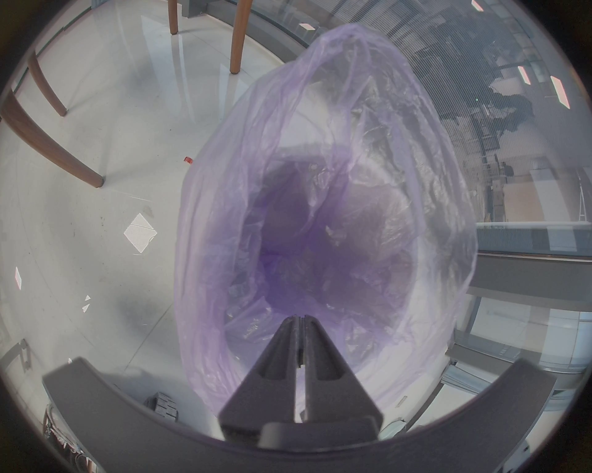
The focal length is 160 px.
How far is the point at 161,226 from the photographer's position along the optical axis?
0.258 metres

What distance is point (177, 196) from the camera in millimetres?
267

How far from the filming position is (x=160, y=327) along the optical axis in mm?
252

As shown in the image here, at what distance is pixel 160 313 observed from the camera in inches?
10.02

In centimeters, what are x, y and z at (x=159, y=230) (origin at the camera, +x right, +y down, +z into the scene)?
(-26.5, -1.1, 25.6)

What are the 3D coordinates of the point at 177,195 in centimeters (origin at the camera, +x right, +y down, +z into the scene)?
(-23.2, -8.1, 26.7)

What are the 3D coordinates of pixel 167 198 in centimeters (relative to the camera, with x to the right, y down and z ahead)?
(-25.1, -7.6, 26.0)

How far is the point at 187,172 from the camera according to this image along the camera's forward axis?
27.0cm

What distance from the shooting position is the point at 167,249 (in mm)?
264

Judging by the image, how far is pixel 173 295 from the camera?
267 mm

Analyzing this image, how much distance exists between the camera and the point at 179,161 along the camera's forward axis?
265mm

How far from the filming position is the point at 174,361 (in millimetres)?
259
